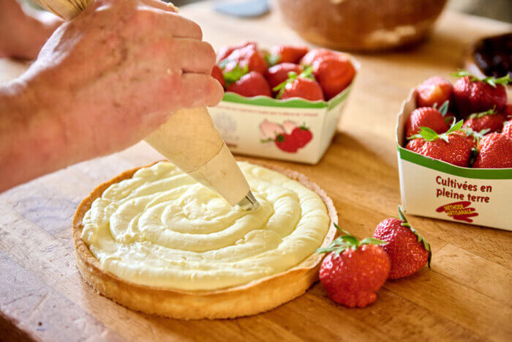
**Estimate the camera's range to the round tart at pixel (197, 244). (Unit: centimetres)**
55.1 centimetres or so.

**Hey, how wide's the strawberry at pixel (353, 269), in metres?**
Probably around 0.044 metres.

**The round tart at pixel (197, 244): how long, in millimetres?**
close to 180 millimetres

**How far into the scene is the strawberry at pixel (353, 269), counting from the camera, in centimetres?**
About 51.6 centimetres.

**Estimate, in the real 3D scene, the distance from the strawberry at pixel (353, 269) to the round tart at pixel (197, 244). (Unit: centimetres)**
About 11.1 centimetres.

